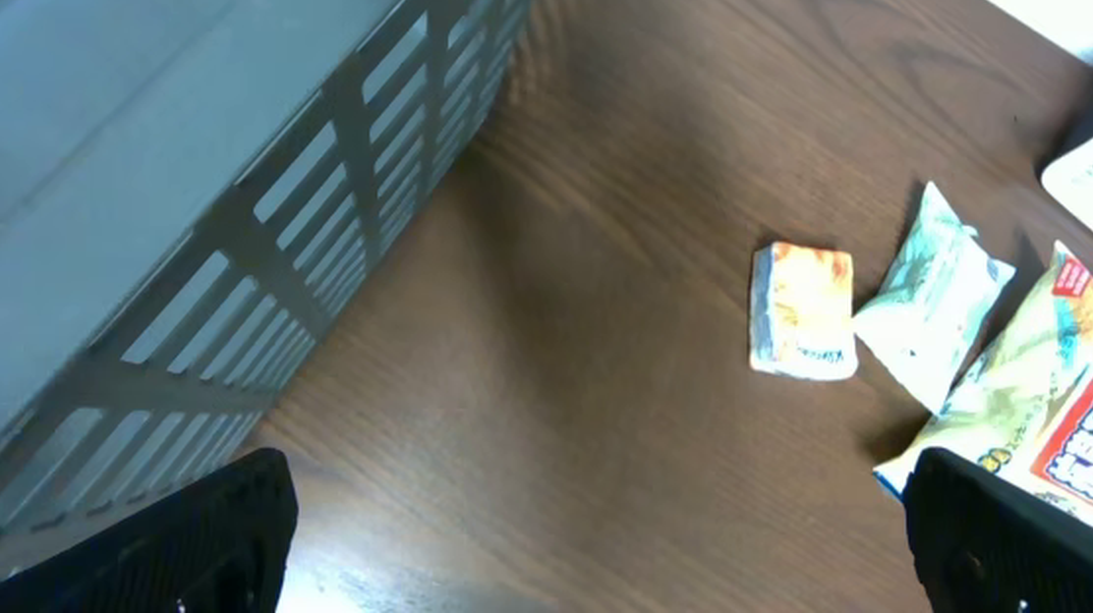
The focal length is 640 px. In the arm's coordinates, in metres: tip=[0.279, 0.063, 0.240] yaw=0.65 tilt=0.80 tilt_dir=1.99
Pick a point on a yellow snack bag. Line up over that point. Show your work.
Yellow snack bag: pixel (1072, 405)
Going straight down, the gripper lands at: (475, 474)
Error right in the image ≈ 0.336 m
Error up in the image ≈ 0.041 m
Image right, in the arm's axes = (cos(yaw), sin(yaw)) = (cos(0.65), sin(0.65)) = (0.796, 0.605)
Image up, in the arm's axes = (-sin(yaw), cos(yaw)) = (-0.605, 0.796)
Move = error right × image right + error up × image up = 0.336 × (0.796, 0.605) + 0.041 × (-0.605, 0.796) = (0.243, 0.236) m
New position = tip + move = (0.279, 0.063) + (0.243, 0.236) = (0.522, 0.299) m
Distance to move = √(0.243² + 0.236²) = 0.339 m
Lined up before moving (within 0.02 m)? 0.339 ≥ 0.02, so no
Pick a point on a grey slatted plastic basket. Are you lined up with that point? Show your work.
Grey slatted plastic basket: pixel (67, 348)
Going straight down, the gripper lands at: (475, 474)
Error right in the image ≈ -0.066 m
Error up in the image ≈ 0.015 m
Image right, in the arm's axes = (cos(yaw), sin(yaw)) = (cos(0.65), sin(0.65)) = (0.796, 0.605)
Image up, in the arm's axes = (-sin(yaw), cos(yaw)) = (-0.605, 0.796)
Move = error right × image right + error up × image up = -0.066 × (0.796, 0.605) + 0.015 × (-0.605, 0.796) = (-0.062, -0.028) m
New position = tip + move = (0.279, 0.063) + (-0.062, -0.028) = (0.217, 0.035) m
Distance to move = √((-0.062)² + (-0.028)²) = 0.068 m
Lined up (within 0.02 m)? 0.068 ≥ 0.02, so no
